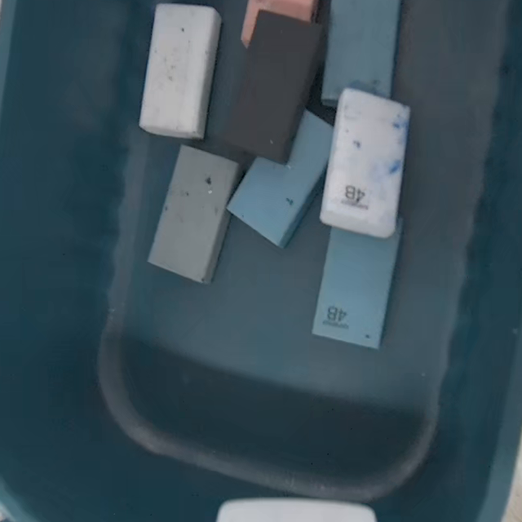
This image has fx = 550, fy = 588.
Exchanging the grey-blue eraser at (272, 196) with the white eraser at (185, 33), does the white eraser at (185, 33) travel toward the image's right or left side?
a: right b: left
a: right
From the viewpoint of someone looking back toward the camera, is the grey-blue eraser at (272, 196) right of the white eraser at (185, 33)?
a: no b: yes
a: no
Scanning upward from the bottom edge of the image, which of the white eraser at (185, 33) or the grey-blue eraser at (272, 196) do you hit last?
a: the white eraser b: the grey-blue eraser
a: the white eraser
